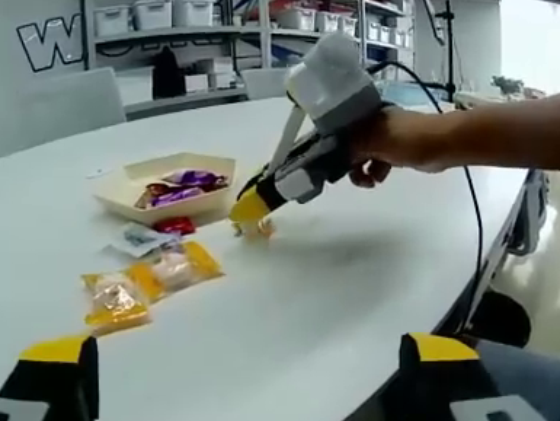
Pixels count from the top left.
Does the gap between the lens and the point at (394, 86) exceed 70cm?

yes

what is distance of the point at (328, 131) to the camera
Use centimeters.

25.3cm

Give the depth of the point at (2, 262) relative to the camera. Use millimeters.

262mm

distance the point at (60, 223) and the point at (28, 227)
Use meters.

0.061m

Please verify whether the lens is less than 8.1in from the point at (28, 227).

no

